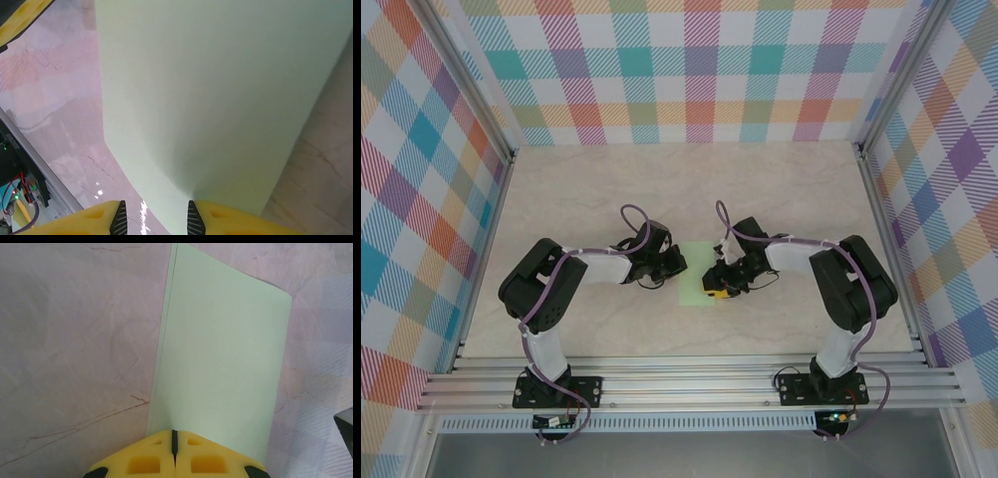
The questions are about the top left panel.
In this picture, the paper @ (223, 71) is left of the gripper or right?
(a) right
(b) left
a
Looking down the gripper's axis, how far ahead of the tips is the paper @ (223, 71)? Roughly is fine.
7 mm
